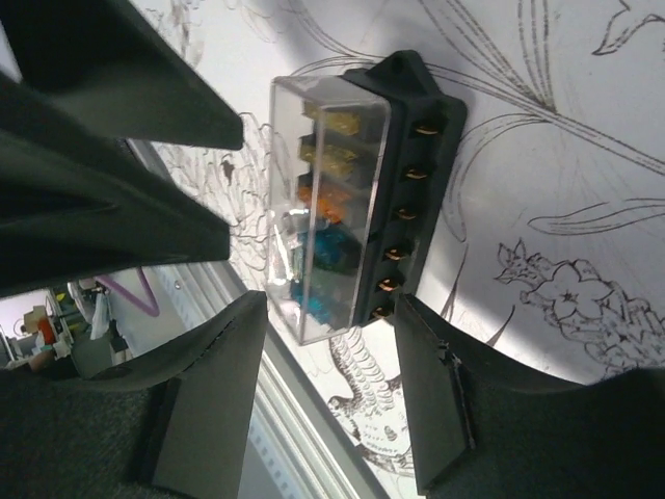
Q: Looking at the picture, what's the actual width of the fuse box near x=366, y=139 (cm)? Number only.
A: 6.5
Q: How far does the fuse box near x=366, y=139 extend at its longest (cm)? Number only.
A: 9.6
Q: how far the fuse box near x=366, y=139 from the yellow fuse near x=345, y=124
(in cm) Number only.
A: 0.8
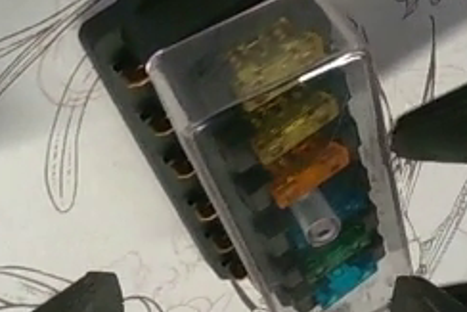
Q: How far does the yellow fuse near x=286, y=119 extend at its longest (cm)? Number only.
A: 1.8
